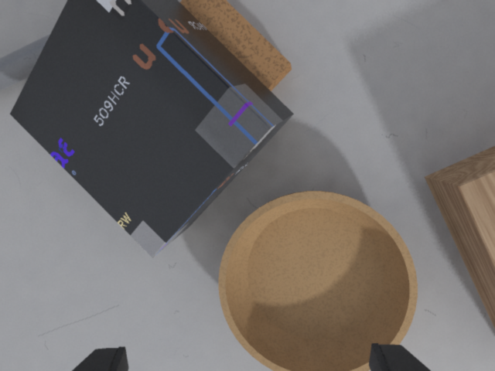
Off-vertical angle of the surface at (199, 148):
73 deg
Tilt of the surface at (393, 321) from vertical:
14 deg
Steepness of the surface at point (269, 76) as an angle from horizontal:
0 deg
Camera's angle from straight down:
10 deg
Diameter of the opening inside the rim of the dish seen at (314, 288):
76 millimeters
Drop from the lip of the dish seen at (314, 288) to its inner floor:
20 millimeters
